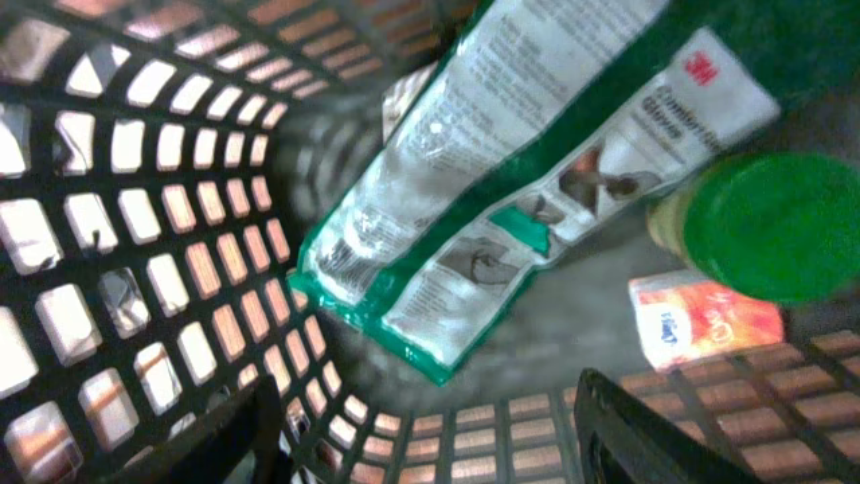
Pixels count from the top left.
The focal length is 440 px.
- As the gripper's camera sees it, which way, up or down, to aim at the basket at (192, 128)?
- up
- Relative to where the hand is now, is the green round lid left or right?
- right
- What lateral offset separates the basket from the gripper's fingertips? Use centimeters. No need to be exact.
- left 13 centimeters
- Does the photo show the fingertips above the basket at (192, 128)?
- no
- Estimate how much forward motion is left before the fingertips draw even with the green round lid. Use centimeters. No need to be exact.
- about 11 centimeters
